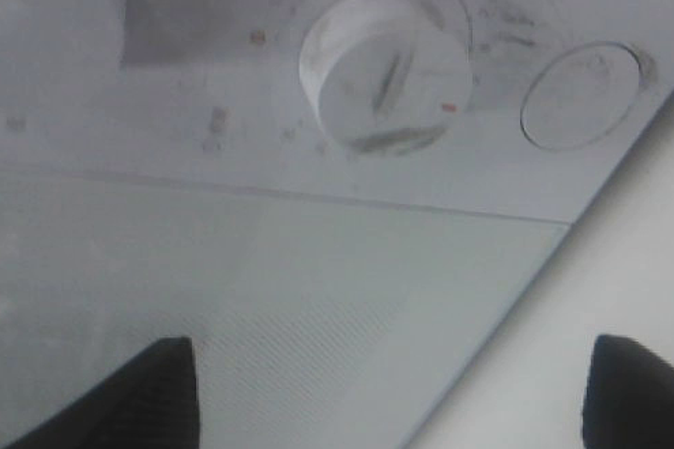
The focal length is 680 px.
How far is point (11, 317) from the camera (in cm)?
18.8
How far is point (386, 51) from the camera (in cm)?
14.2
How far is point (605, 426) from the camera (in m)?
0.112
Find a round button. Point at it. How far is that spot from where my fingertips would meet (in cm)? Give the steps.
Where the fingertips would meet: at (389, 386), depth ~ 12.0 cm
Round button: at (579, 95), depth ~ 18.6 cm
Forward = object depth - fingertip depth = 18.6 - 12.0 = 6.6 cm
Right of the fingertips ~ 5.2 cm
Down from the fingertips ~ -6.2 cm
Total distance = sqrt(forward**2 + right**2 + down**2) = sqrt(6.6**2 + 5.2**2 + (-6.2)**2) = 10.4 cm
